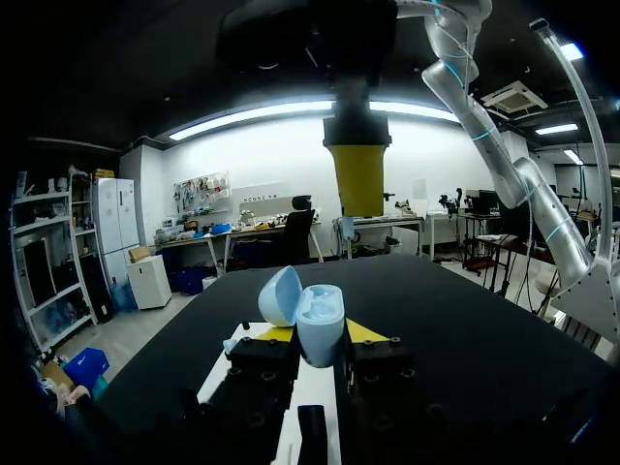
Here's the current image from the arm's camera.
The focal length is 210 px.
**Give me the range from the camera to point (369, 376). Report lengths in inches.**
Somewhere near 2.6 inches.

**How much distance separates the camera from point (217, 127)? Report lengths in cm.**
Approximately 273.1 centimetres.

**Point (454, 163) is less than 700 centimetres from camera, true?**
Yes.

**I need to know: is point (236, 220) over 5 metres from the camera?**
No.

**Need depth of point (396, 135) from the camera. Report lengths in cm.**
289.2 centimetres from the camera.

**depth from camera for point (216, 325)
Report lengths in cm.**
It's roughly 32.9 centimetres from the lens.

